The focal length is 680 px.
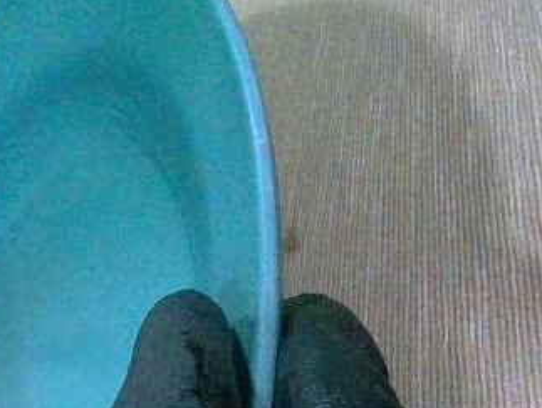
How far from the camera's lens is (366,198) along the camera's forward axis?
174mm

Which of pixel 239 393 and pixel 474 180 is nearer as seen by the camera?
pixel 239 393

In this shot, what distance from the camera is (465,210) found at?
0.158 meters

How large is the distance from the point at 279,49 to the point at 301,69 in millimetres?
21

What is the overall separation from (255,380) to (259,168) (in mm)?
26

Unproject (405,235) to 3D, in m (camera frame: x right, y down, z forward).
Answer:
(0.031, 0.008, 0.162)

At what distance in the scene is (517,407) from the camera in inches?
4.91

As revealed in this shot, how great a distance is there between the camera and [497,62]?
0.603 feet

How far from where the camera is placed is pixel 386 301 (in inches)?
5.99

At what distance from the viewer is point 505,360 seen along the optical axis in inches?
5.19

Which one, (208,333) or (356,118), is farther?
(356,118)

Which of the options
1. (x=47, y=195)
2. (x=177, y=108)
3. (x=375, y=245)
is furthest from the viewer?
(x=47, y=195)

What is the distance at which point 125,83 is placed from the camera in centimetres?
16.1

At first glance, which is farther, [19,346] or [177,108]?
[19,346]

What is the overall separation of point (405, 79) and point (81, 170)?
93 millimetres

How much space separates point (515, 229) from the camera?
0.149 metres

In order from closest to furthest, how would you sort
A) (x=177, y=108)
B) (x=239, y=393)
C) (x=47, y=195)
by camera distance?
(x=239, y=393) → (x=177, y=108) → (x=47, y=195)

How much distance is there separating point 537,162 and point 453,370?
52 millimetres

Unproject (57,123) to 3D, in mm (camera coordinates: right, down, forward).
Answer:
(-61, -23, 192)

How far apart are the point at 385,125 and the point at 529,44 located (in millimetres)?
39

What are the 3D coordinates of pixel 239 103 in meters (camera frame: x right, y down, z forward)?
(-0.005, -0.013, 0.094)

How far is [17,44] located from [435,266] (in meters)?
0.131

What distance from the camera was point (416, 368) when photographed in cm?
13.9
